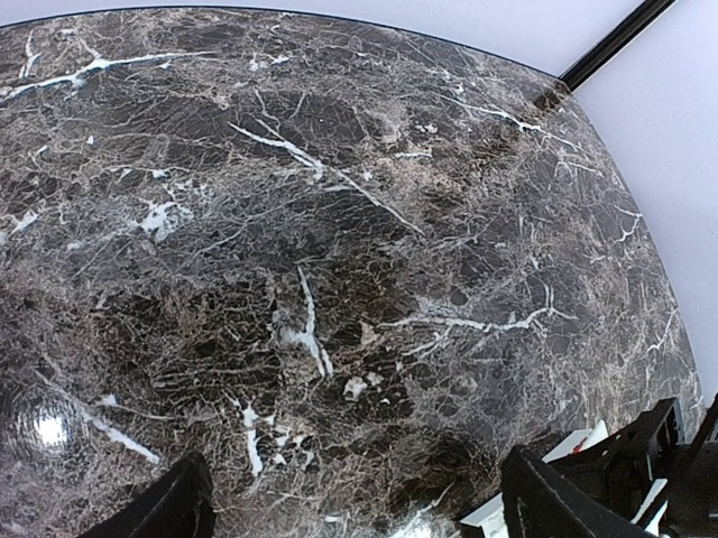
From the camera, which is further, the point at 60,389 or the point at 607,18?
the point at 607,18

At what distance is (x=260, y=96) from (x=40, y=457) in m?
0.294

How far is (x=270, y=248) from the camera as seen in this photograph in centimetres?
24.1

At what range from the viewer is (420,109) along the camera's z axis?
1.177ft

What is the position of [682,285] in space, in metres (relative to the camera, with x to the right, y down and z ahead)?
(0.581, 0.026, 0.496)

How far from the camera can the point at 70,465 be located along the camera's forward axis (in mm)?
147

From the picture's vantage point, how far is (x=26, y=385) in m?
0.151

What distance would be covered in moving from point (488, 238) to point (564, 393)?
160mm

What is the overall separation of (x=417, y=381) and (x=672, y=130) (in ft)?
2.242

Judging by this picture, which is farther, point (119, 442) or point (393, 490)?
point (393, 490)

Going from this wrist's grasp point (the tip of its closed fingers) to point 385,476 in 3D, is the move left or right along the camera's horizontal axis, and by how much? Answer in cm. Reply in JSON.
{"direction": "right", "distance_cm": 2.0}

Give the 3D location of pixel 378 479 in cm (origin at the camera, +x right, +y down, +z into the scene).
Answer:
(1.8, 12.7, 21.1)

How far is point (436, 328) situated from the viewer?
0.879 ft

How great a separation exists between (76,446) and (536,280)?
0.377m

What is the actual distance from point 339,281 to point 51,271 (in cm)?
18.3

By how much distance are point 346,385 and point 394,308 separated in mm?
64

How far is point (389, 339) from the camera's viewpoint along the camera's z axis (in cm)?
25.0

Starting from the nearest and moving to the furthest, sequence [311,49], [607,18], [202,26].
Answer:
[202,26]
[311,49]
[607,18]

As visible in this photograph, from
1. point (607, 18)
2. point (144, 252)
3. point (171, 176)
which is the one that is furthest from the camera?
point (607, 18)

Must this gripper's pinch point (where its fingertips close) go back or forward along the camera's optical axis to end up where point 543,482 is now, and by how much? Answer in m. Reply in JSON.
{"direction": "back", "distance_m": 0.023}

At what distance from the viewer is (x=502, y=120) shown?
16.57 inches

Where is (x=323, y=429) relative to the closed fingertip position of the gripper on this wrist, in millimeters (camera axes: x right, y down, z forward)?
(-17, 39, 118)

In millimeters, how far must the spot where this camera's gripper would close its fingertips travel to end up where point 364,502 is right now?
139

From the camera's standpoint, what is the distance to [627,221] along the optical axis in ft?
1.599

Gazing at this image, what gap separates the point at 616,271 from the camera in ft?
1.359

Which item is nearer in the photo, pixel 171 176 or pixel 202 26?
pixel 171 176

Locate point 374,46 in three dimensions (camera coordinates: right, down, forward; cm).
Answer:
(2.7, -24.7, 37.6)
